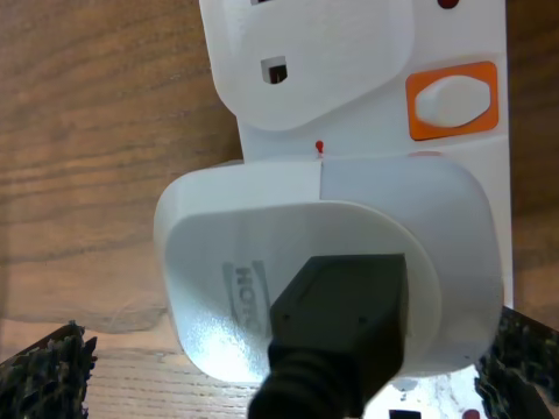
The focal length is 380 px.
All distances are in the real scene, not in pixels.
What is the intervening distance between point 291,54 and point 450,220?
5.2 centimetres

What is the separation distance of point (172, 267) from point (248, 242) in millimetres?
18

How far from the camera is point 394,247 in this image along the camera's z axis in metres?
0.063

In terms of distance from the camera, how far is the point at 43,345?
0.078 metres

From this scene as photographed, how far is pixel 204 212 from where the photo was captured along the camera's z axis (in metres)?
0.071

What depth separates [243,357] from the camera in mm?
80

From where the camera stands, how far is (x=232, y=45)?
0.090 m

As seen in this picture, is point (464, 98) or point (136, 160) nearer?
point (464, 98)

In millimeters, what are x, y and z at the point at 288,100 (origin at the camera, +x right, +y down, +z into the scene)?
(2, -26, 91)

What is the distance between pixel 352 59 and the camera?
0.085m

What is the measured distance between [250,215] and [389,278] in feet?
0.088

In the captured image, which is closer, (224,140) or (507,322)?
(507,322)

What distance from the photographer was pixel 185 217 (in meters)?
0.073

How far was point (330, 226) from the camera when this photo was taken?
65 millimetres

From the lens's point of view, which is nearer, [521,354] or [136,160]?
[521,354]

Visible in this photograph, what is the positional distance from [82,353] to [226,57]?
8.2cm

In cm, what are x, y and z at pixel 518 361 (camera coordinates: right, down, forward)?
(4.6, 2.9, 7.4)
